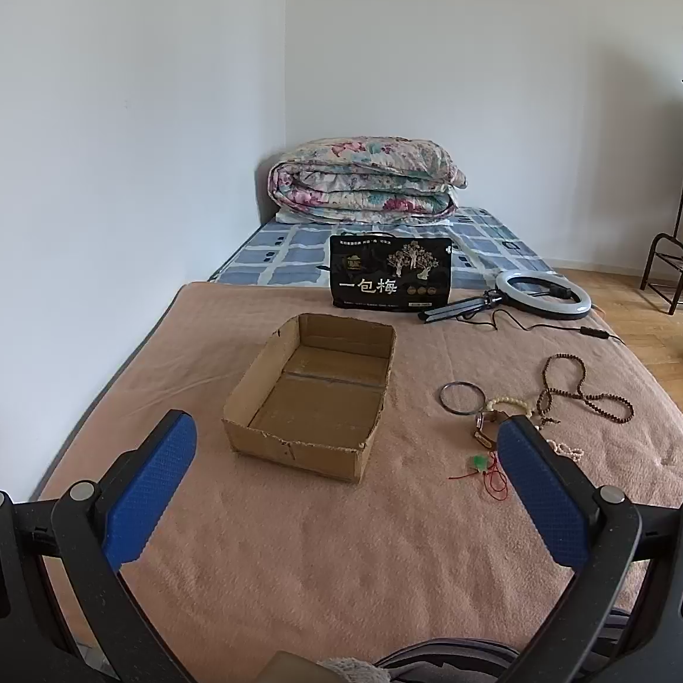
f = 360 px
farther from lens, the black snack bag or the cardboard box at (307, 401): the black snack bag
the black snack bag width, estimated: 14.6 centimeters
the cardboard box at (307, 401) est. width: 18.6 centimeters
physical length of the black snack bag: 23.2 centimeters
